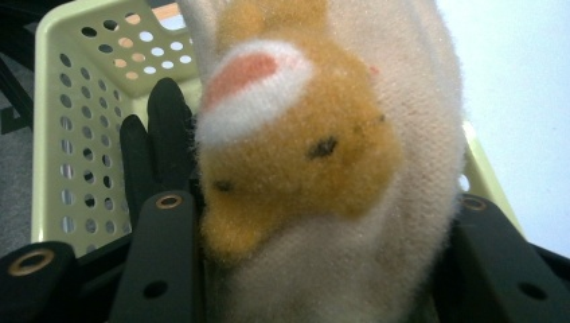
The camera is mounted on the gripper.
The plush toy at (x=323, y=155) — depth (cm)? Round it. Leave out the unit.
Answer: 6
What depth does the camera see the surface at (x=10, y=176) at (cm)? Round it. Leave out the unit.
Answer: 89
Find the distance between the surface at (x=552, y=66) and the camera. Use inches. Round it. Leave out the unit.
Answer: 9
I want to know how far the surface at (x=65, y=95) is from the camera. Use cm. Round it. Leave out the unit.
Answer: 17
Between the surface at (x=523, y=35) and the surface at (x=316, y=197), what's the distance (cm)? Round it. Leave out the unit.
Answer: 27
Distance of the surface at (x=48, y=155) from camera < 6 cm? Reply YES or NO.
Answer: NO
